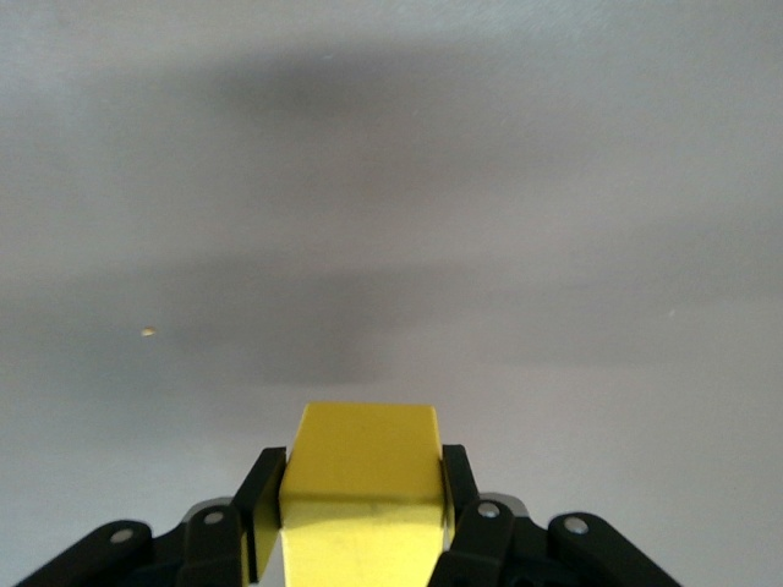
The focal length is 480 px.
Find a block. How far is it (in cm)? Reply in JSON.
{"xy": [365, 488], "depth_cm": 13.5}
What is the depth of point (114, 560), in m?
0.097
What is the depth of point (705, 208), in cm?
23.3
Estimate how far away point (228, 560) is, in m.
0.091
